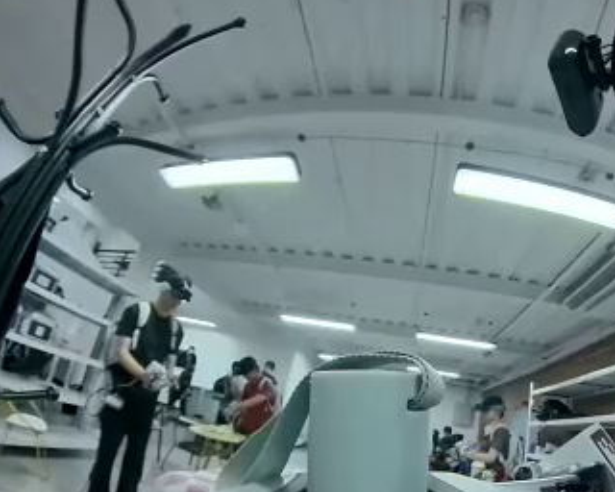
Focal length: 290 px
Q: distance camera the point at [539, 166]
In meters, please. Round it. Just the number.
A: 1.6
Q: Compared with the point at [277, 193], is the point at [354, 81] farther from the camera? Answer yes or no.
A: No
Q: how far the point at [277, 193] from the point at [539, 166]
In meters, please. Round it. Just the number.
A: 2.1
